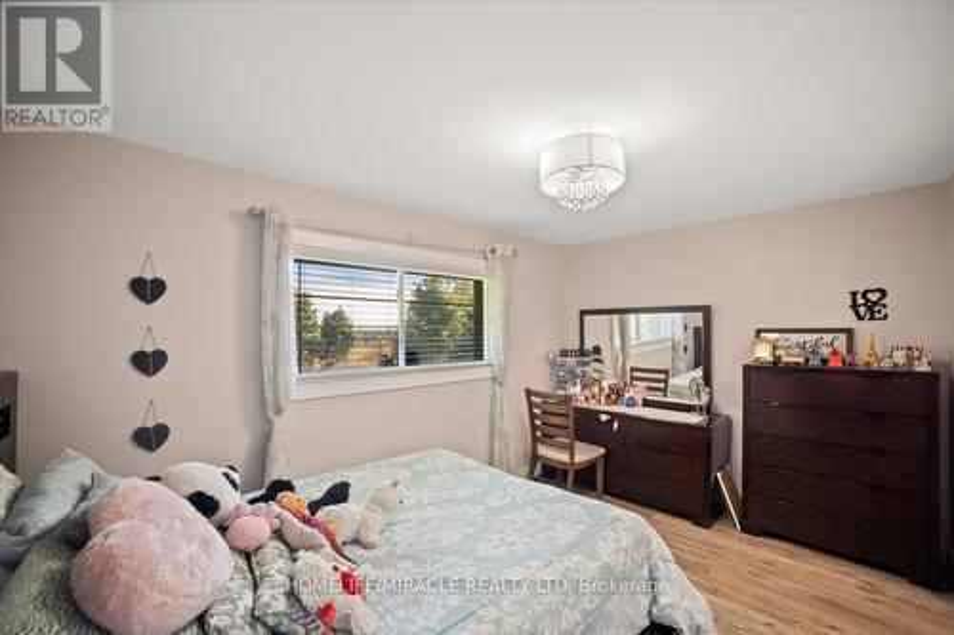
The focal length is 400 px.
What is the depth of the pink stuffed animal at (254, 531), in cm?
126.9
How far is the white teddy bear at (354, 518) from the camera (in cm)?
158.9
